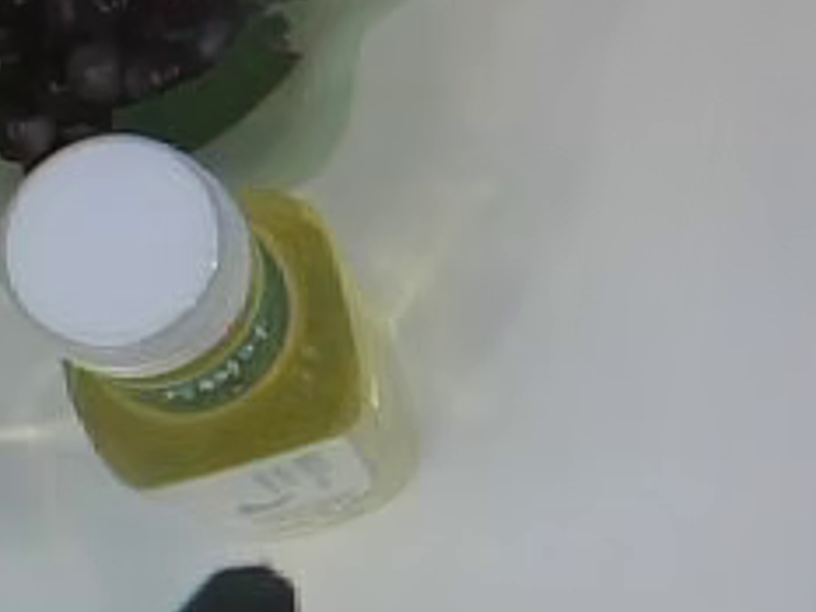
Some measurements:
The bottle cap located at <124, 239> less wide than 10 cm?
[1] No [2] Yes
[2] Yes
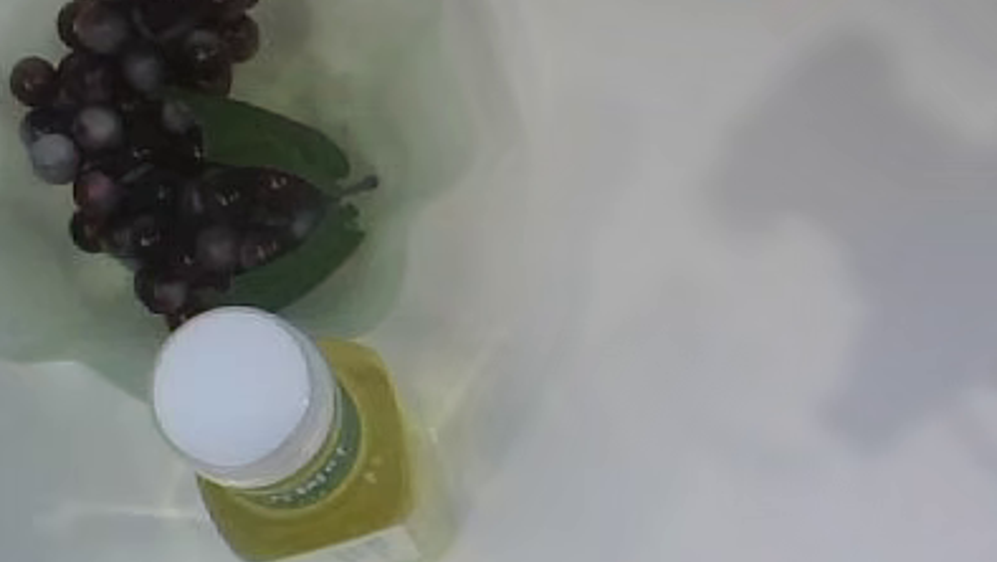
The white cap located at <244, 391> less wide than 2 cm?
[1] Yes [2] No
[2] No
